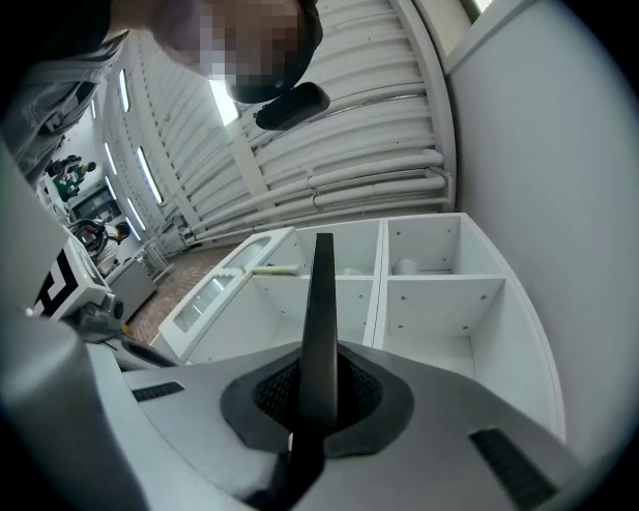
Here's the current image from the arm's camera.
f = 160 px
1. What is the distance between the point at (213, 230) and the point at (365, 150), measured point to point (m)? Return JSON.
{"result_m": 2.21}
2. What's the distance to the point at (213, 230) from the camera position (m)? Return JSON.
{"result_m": 2.07}
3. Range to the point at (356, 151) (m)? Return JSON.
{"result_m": 1.28}
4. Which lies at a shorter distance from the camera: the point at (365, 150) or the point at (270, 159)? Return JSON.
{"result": "point at (365, 150)"}
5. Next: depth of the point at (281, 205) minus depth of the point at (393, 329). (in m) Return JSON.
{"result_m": 1.07}
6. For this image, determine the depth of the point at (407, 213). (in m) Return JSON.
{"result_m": 1.15}
